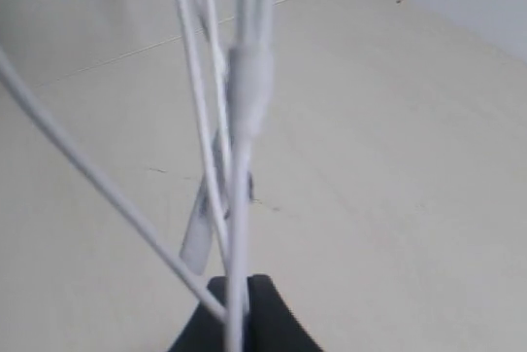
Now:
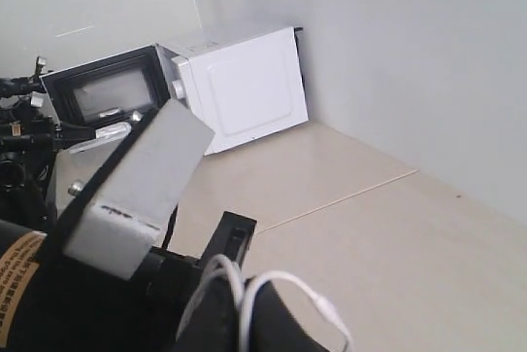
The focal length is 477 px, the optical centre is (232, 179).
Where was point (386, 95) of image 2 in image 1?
out of view
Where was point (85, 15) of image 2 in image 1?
out of view
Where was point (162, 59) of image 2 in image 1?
out of view
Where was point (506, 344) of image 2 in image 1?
[419, 139]
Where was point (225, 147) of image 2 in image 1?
out of view
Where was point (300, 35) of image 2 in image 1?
out of view
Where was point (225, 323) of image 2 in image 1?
on the gripper
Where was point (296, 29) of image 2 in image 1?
out of view
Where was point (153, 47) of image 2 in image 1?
out of view
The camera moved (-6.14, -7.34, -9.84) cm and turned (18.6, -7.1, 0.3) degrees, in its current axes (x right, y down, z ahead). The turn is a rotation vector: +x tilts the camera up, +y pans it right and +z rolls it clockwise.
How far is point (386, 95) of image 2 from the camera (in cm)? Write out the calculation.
Same point in image 1: out of view, so can't triangulate
Depth by eye ≈ 93.0 cm
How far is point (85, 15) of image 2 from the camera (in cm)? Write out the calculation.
Same point in image 1: out of view, so can't triangulate
Depth by eye ≈ 187.8 cm
